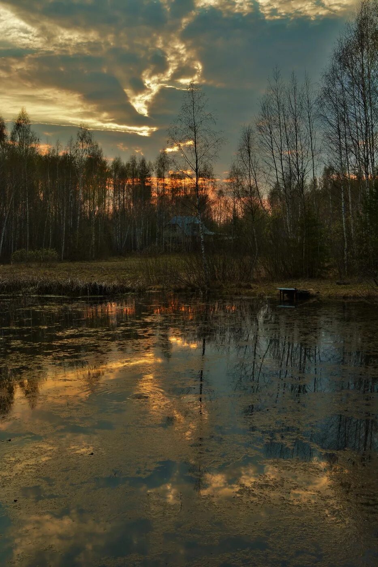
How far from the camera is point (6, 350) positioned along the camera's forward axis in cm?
862

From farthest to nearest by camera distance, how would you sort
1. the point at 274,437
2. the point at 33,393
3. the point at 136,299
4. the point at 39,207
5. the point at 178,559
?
the point at 39,207 > the point at 136,299 > the point at 33,393 > the point at 274,437 > the point at 178,559

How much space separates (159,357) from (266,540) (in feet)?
16.6

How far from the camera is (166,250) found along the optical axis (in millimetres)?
38750

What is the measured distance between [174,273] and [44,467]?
1616 cm

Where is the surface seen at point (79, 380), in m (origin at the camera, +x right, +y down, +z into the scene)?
(-1.61, 1.42, 6.61)

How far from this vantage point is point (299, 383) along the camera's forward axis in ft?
20.9

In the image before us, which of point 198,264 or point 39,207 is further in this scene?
point 39,207

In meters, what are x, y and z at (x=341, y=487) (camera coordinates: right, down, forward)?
(1.21, 1.62, 3.56)

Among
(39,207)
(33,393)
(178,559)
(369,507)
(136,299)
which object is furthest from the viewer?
(39,207)

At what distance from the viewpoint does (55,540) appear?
2986 mm

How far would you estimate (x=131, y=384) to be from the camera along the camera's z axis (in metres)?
6.35

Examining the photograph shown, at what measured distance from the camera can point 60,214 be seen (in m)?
40.4

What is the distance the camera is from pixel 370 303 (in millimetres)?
14297

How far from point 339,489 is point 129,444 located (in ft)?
6.48

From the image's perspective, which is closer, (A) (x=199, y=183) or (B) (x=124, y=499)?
(B) (x=124, y=499)

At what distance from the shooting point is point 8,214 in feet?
123

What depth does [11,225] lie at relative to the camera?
129 feet

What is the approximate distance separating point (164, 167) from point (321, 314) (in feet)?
154

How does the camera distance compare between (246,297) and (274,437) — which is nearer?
(274,437)

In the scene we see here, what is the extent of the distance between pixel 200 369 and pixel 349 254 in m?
14.5

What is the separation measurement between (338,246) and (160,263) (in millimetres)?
8481

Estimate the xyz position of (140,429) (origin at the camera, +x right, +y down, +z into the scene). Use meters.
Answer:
(-0.51, 1.55, 4.74)
